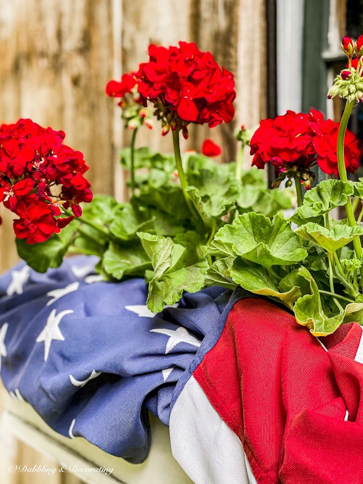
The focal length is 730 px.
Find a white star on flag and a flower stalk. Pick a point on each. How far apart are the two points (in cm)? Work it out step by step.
White star on flag: at (52, 330), depth ≈ 76.7 cm
Flower stalk: at (184, 179), depth ≈ 75.3 cm
Difference across the image ≈ 21.1 cm
Depth difference = 76.7 − 75.3 = 1.4 cm
Total distance = √(difference across the image² + depth difference²) = √(21.1² + 1.4²) = 21.1 cm
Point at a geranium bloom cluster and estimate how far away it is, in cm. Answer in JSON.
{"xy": [180, 87], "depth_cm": 68.0}
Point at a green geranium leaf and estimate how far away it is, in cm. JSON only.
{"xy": [261, 240], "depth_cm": 64.9}
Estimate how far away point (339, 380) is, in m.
0.59
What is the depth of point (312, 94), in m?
1.01
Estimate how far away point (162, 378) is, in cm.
65.2
